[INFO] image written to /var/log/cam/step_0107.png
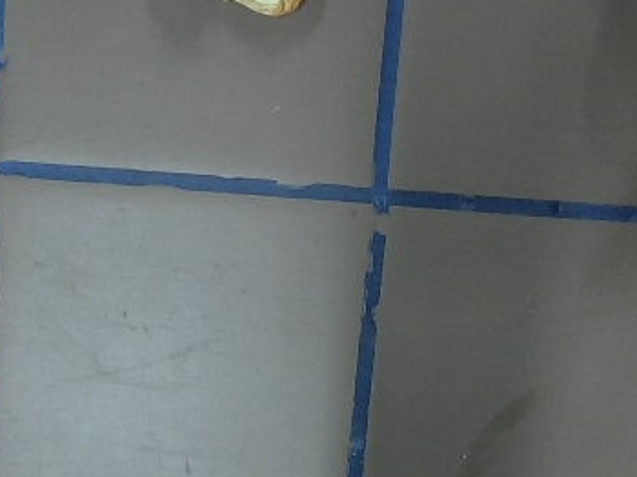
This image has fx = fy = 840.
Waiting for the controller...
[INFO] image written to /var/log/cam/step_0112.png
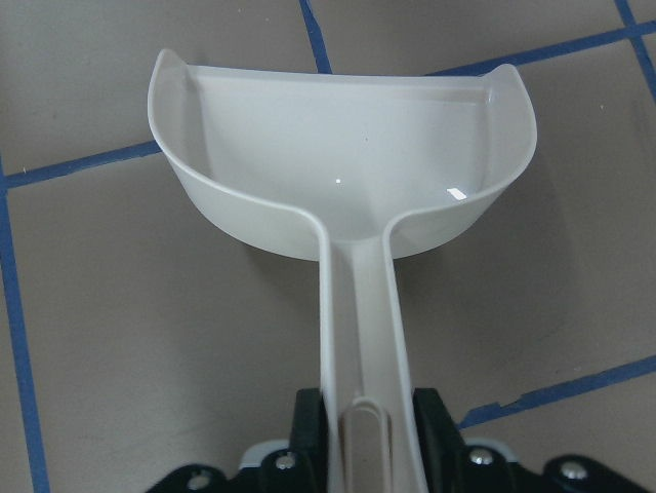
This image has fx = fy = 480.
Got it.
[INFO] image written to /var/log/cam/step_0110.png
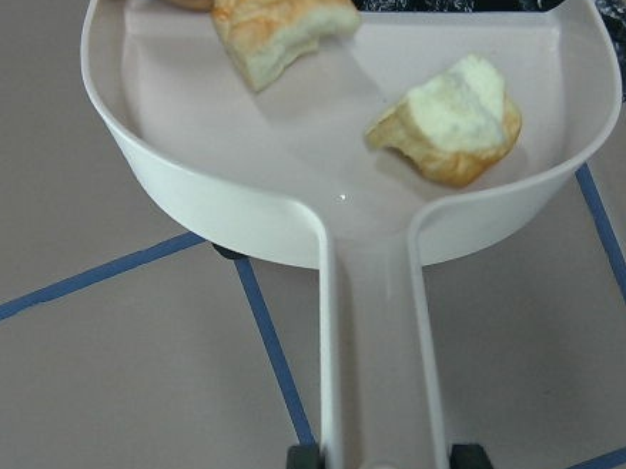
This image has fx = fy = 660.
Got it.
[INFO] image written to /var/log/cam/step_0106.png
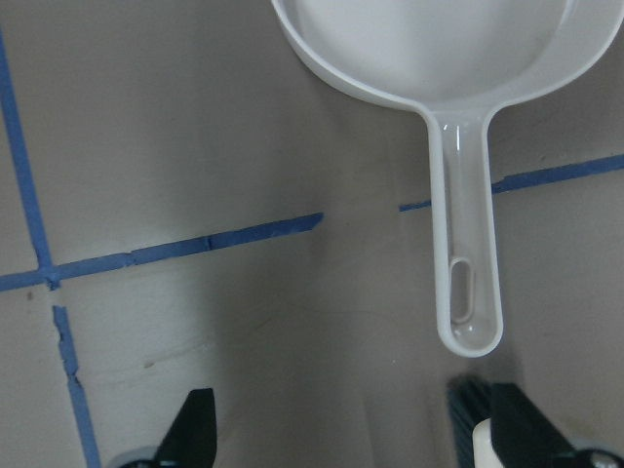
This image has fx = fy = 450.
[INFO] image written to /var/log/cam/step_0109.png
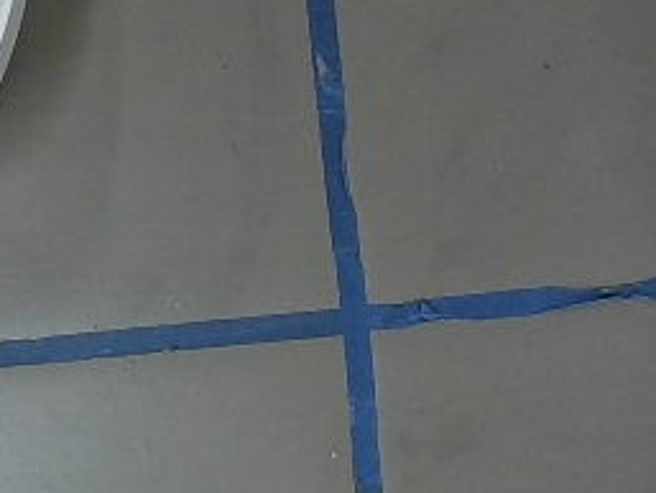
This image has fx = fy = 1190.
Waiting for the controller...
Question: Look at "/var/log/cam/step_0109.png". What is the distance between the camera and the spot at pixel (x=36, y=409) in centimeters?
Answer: 43.6cm

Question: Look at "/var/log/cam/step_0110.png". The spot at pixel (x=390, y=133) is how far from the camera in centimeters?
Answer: 26.3cm

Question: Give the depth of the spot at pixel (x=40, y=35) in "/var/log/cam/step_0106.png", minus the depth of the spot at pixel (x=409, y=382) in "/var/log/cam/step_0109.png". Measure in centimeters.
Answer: -15.4cm

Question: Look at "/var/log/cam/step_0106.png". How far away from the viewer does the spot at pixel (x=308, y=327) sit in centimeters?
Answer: 31.3cm

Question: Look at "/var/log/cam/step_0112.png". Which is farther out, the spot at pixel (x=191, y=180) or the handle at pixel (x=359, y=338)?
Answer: the spot at pixel (x=191, y=180)

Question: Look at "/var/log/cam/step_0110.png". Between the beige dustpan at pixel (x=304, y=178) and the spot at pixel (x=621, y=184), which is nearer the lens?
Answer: the beige dustpan at pixel (x=304, y=178)

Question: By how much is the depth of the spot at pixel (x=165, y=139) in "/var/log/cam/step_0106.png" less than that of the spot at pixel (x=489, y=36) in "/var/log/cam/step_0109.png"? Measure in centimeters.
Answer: 13.3cm

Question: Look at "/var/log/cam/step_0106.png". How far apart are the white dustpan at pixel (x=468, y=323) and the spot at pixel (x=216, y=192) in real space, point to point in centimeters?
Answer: 17.7cm

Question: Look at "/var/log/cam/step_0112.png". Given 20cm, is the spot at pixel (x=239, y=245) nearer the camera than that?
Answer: no

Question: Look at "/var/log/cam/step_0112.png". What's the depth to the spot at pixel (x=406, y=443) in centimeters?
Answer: 15.1cm

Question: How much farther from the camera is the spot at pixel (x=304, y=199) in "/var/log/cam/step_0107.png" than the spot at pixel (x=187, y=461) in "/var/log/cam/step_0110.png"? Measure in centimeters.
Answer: 7.1cm

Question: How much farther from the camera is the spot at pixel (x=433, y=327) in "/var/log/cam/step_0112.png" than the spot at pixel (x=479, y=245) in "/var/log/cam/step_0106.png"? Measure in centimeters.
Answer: 9.0cm

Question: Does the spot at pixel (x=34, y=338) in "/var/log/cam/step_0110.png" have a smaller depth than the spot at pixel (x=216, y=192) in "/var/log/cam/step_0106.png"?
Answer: no

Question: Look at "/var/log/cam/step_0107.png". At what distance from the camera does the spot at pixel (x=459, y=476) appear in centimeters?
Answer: 53.1cm

